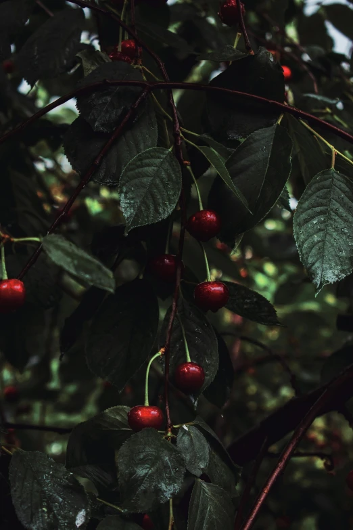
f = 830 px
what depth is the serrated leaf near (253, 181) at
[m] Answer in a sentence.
The serrated leaf near (253, 181) has a depth from the camera of 0.503 m.
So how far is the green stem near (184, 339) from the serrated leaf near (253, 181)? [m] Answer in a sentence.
The 3D distance between the green stem near (184, 339) and the serrated leaf near (253, 181) comes to 0.104 m.
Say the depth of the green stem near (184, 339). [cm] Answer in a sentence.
From the lens, the green stem near (184, 339) is about 50.1 cm away.
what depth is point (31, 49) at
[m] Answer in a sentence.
The camera sees point (31, 49) at a depth of 0.653 m.
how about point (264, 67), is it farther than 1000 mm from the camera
No
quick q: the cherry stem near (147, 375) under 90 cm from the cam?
Yes
